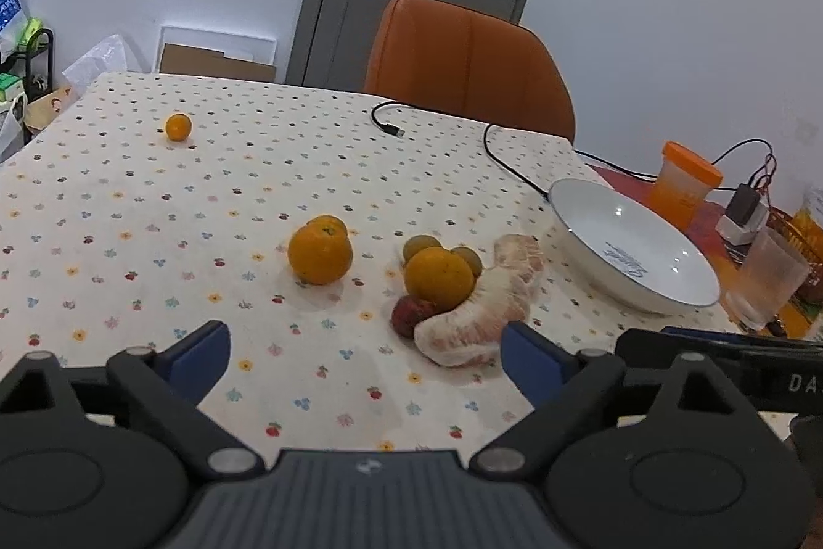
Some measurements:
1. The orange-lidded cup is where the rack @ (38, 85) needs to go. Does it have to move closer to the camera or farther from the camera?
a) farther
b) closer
b) closer
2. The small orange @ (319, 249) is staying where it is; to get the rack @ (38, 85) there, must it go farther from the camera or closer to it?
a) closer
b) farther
a) closer
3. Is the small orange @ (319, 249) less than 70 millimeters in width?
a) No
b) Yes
b) Yes
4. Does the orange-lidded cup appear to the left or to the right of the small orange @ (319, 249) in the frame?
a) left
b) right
b) right
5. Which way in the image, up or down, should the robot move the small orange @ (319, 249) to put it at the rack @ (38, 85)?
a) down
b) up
b) up
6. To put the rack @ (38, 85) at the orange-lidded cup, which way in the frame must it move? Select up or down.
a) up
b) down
b) down
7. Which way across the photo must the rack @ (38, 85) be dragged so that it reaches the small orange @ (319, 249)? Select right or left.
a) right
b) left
a) right
